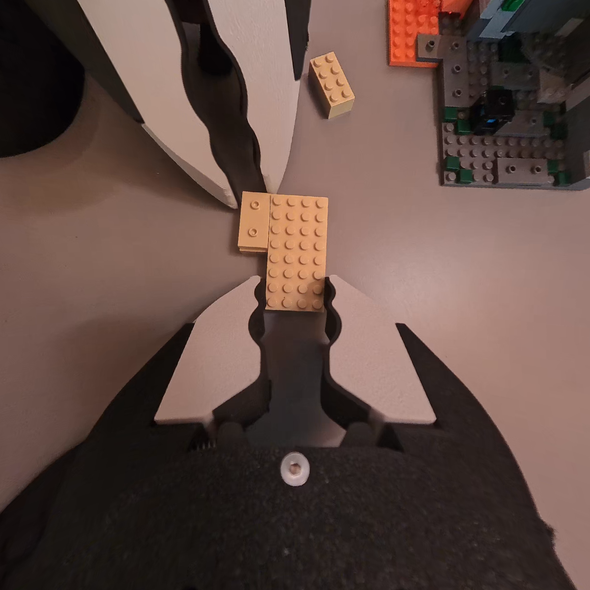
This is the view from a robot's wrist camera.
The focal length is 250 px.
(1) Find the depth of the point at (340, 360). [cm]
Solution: 7.8 cm
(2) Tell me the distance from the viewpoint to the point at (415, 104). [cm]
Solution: 16.1 cm
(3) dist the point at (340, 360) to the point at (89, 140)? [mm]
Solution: 191 mm
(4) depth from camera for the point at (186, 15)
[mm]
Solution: 119 mm
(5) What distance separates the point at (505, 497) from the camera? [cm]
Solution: 4.9 cm
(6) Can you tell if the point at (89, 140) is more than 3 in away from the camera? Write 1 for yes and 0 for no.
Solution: 1
